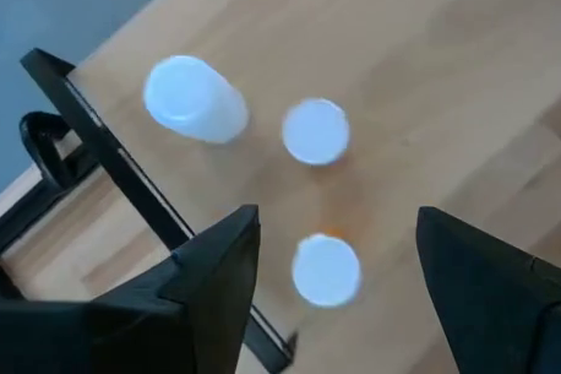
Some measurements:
From fingertips to the white cap seen at 325,269, what's the distance, in cm? 5.0 cm
Tool tip moves 4 cm along its heading. Still short of the white bottle seen at 194,103 afterwards? Return a boolean. true
pointing at the white bottle seen at 194,103: required horizontal and vertical move
Answer in cm. left: 5.8 cm and up: 2.0 cm
